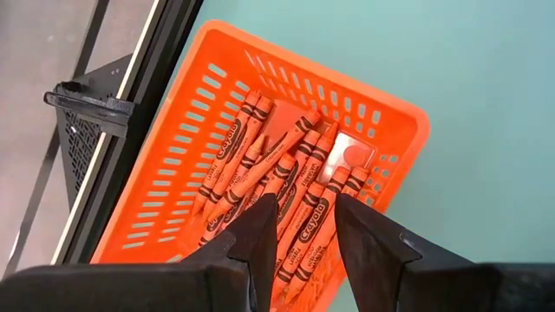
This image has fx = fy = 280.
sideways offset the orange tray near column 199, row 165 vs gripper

left 5.8 cm

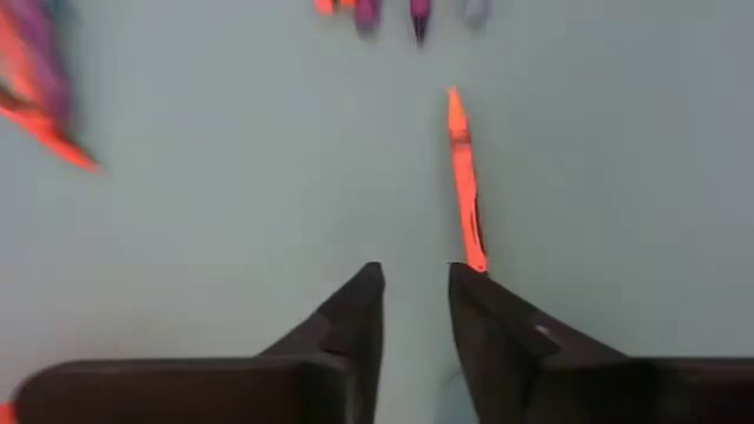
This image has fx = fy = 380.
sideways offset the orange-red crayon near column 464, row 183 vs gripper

right 2.6 cm

